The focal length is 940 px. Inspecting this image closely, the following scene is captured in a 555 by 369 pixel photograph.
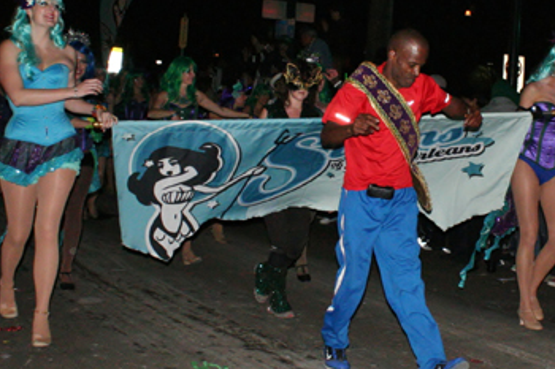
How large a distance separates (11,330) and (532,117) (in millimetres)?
3911

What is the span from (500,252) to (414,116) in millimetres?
4503

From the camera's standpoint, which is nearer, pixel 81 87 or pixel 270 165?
pixel 81 87

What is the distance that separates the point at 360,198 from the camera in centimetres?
542

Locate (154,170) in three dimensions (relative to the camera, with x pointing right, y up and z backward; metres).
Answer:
(-0.88, 0.11, -7.00)

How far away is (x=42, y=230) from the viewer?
612 centimetres

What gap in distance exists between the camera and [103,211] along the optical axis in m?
12.2

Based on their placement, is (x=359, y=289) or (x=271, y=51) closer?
(x=359, y=289)

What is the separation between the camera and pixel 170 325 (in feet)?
22.2

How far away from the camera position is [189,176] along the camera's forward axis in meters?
7.17

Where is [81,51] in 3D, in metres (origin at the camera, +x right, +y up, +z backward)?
(-1.67, 1.15, -8.31)

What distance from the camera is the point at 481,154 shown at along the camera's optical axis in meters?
7.68

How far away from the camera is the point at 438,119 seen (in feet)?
25.8

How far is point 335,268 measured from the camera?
936 centimetres

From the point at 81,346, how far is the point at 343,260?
1804mm

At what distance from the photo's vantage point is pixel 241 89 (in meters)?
11.5

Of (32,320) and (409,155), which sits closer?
(409,155)

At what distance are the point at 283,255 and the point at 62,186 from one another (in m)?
1.86

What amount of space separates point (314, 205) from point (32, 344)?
98.5 inches

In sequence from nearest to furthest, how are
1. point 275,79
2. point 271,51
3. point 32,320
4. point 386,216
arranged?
point 386,216 < point 32,320 < point 275,79 < point 271,51

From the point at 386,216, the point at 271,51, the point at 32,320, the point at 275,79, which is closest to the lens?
the point at 386,216

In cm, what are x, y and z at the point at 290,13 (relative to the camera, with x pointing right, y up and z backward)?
(28, 354, -1932)

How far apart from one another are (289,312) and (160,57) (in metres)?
46.6
